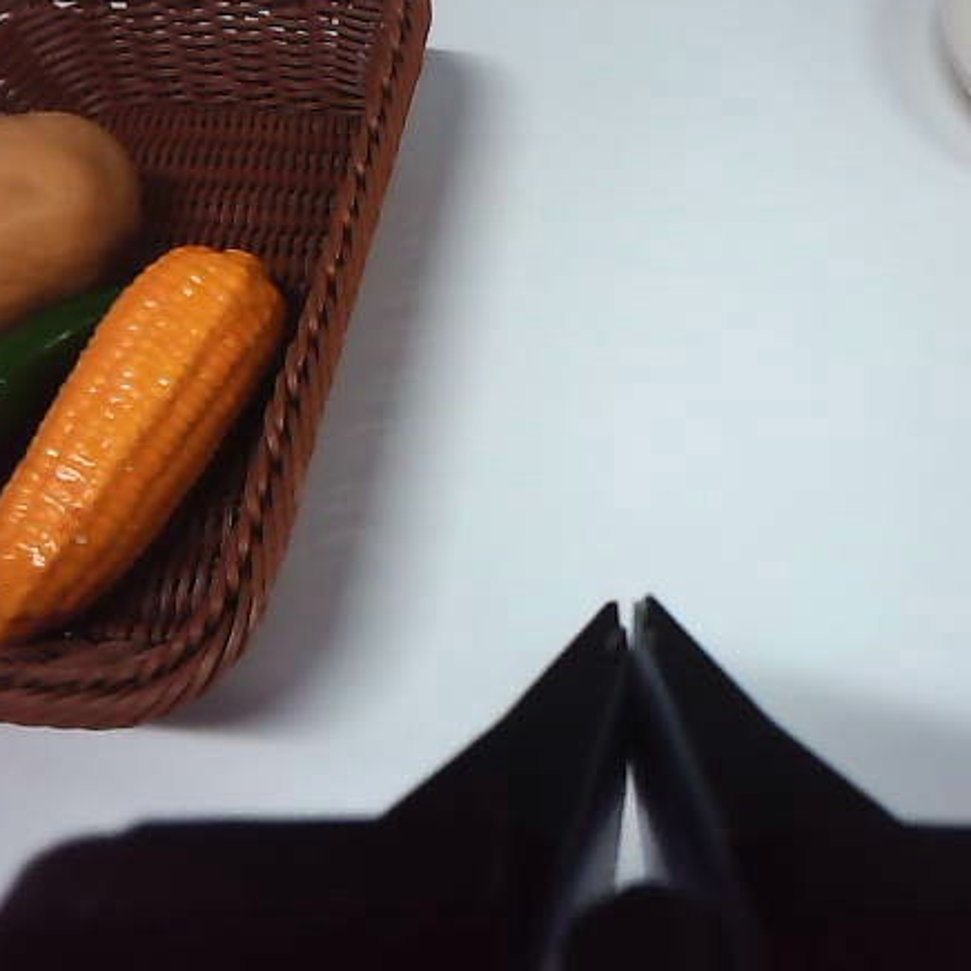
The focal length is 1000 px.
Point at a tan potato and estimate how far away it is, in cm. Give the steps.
Location: (10, 217)
Edges: (22, 114), (22, 315)
Apparent size = 315 − 114 = 201 px
Physical size ≈ 6.8 cm
Depth = focal length × physical size / apparent size = 1000 × 6.8 / 201 = 33.8 cm
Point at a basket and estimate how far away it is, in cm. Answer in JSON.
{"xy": [348, 239], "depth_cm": 31.1}
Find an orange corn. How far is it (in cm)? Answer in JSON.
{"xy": [123, 437], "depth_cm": 28.4}
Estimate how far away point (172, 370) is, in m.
0.29
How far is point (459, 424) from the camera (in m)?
0.35
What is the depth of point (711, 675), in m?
0.11
